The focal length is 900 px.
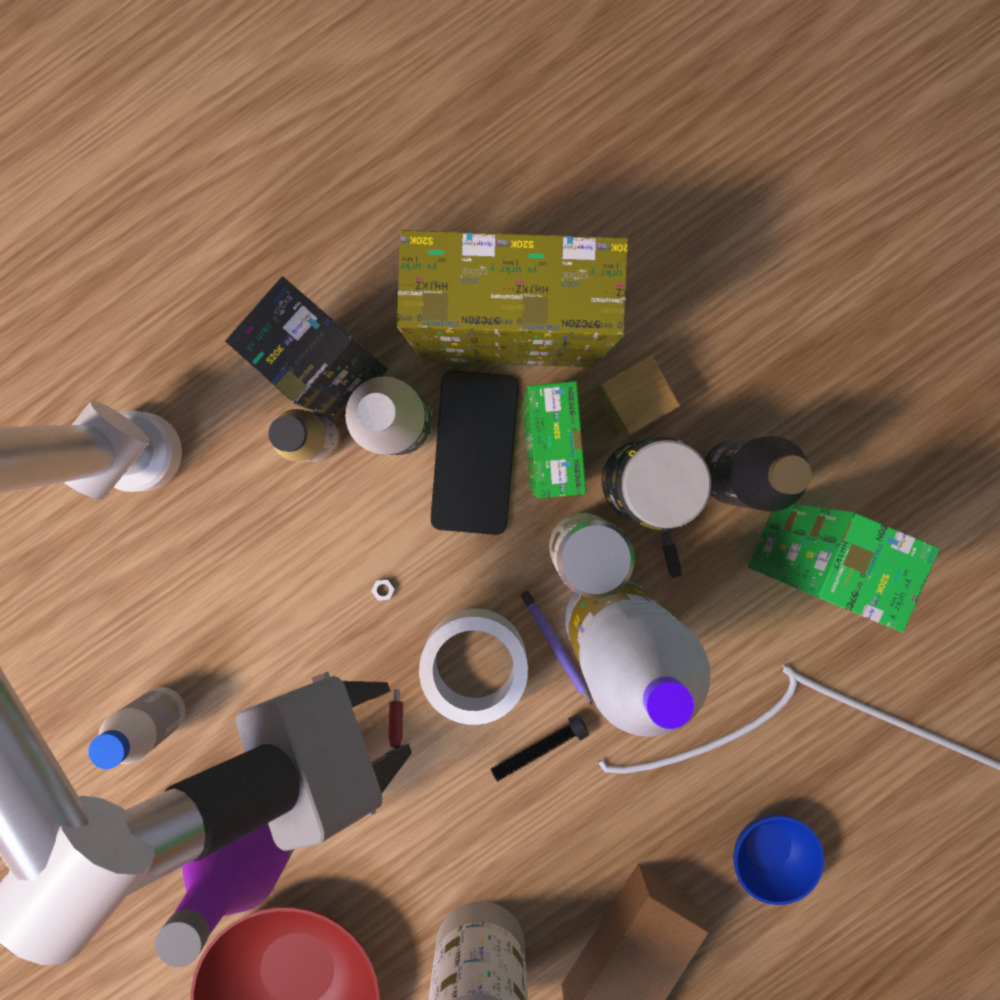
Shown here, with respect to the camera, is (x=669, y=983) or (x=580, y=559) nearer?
(x=580, y=559)

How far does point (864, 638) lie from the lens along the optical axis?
0.882 m

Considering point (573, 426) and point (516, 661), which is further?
point (516, 661)

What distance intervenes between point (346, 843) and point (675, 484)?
0.486 metres

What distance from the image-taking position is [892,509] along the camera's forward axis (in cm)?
87.7

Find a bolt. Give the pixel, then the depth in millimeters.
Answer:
(541, 747), 869 millimeters

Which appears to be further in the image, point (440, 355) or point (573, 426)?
point (440, 355)

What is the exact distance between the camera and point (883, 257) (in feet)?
2.844

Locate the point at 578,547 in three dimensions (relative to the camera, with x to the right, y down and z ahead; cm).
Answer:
(6.6, 4.0, 75.6)

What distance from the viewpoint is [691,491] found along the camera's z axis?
73.5 centimetres

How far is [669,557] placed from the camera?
2.847 feet

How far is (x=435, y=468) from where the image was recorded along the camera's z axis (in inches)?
34.15

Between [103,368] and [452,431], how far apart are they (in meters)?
0.344

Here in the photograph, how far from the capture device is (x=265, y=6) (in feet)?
2.811

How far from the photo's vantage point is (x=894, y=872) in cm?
89.2

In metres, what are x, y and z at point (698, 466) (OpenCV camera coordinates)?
(0.162, -0.027, 0.735)

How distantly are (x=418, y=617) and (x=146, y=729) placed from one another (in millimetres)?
263

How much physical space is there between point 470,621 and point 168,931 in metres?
0.353
